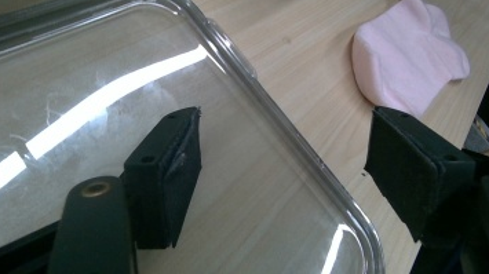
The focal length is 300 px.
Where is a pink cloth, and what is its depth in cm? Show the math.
Location: (409, 58)
Edge pixels: (380, 16), (432, 99)
Span in pixels = sqrt((432 - 380)^2 + (99 - 16)^2) = 98 px
Physical span: about 7.9 cm
Distance = focal length * physical span / span in pixels = 300 * 7.9 / 98 = 24.2 cm
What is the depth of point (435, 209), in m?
0.07
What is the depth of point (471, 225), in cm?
6.6
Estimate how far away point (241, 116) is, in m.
0.15
